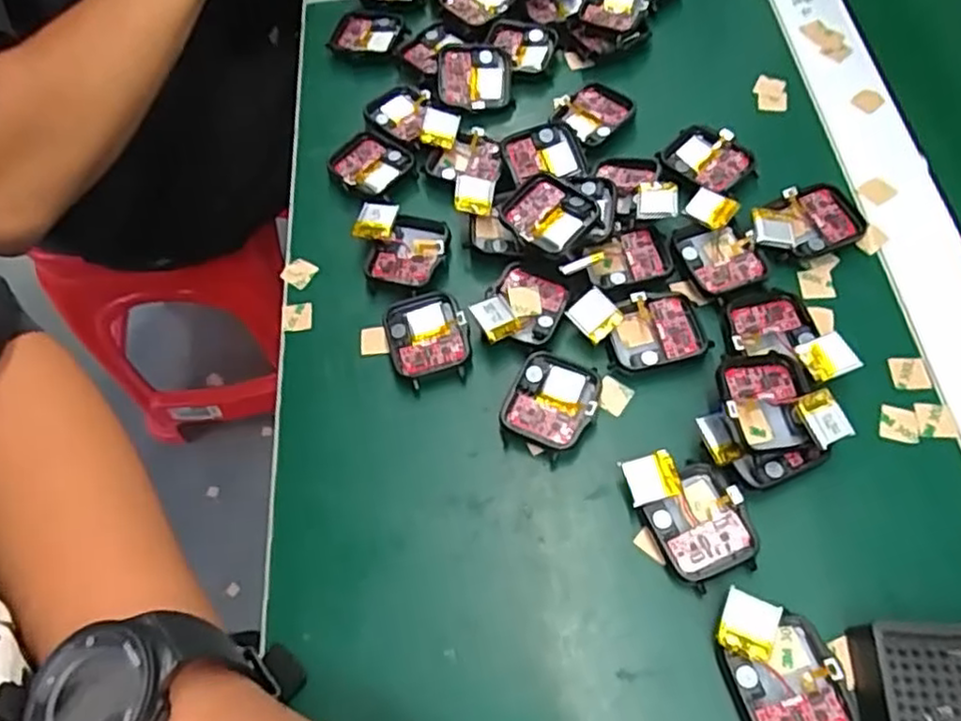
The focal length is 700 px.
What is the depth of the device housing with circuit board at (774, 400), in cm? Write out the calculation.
Opposite edges: (765, 354), (765, 452)
Actual size ≈ 4.2 cm
Size in the image = 452 - 354 = 98 px
Depth = focal length * actual size / size in the image = 700 * 4.2 / 98 = 30.0 cm
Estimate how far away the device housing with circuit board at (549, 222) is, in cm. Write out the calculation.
Opposite edges: (519, 188), (578, 240)
Actual size ≈ 3.9 cm
Size in the image = sqrt((578 - 519)^2 + (240 - 188)^2) = 79 px
Depth = focal length * actual size / size in the image = 700 * 3.9 / 79 = 34.6 cm
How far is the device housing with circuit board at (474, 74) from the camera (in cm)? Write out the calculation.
Opposite edges: (437, 78), (511, 78)
Actual size ≈ 4.3 cm
Size in the image = 511 - 437 = 74 px
Depth = focal length * actual size / size in the image = 700 * 4.3 / 74 = 40.7 cm
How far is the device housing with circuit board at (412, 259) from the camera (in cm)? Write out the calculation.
Opposite edges: (372, 245), (446, 259)
Actual size ≈ 3.8 cm
Size in the image = sqrt((446 - 372)^2 + (259 - 245)^2) = 75 px
Depth = focal length * actual size / size in the image = 700 * 3.8 / 75 = 35.5 cm
